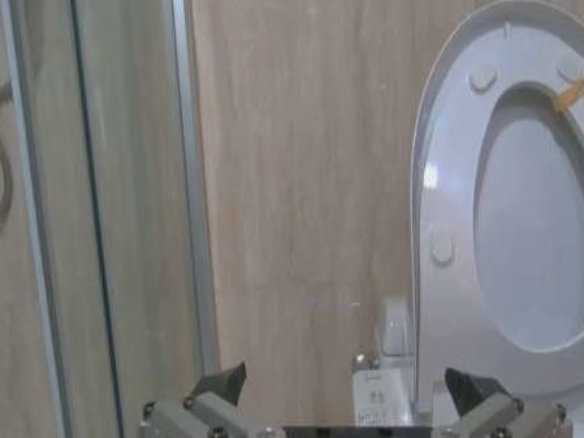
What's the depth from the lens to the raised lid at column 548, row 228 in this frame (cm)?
Close to 61.8 centimetres.
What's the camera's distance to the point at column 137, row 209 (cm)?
I'd estimate 79.2 centimetres.
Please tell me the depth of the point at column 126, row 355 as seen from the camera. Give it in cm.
Roughly 68.6 centimetres from the viewpoint.
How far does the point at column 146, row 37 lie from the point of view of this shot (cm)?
About 86.1 centimetres from the camera.
